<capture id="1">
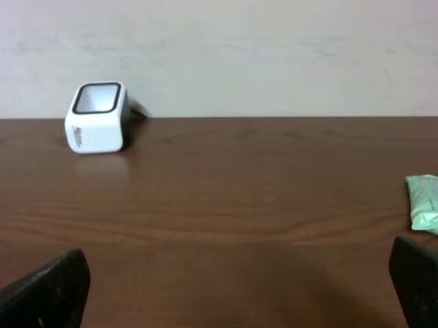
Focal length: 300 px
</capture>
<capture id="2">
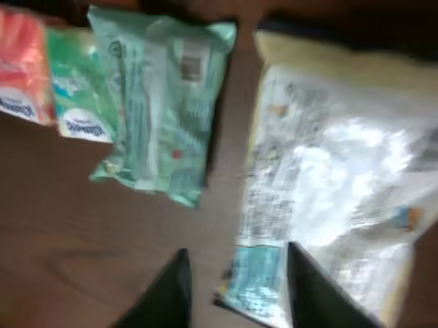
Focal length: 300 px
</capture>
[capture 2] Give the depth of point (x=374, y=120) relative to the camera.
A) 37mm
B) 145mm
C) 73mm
B
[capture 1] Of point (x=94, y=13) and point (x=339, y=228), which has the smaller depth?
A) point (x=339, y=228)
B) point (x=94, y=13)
A
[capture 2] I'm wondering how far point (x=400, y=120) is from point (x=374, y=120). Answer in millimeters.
12mm
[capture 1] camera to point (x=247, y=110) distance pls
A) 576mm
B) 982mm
A
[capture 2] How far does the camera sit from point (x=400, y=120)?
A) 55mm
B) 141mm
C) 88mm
B
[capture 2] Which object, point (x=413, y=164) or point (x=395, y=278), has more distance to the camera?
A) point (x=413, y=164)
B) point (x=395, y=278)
B
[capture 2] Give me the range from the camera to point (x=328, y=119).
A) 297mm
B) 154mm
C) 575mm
B
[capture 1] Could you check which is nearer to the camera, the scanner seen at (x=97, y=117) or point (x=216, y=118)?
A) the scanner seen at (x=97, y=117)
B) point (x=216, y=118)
A
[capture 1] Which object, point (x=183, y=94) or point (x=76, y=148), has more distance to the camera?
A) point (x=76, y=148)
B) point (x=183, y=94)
B
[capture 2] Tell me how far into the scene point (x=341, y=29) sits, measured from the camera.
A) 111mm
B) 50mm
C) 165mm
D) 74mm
C
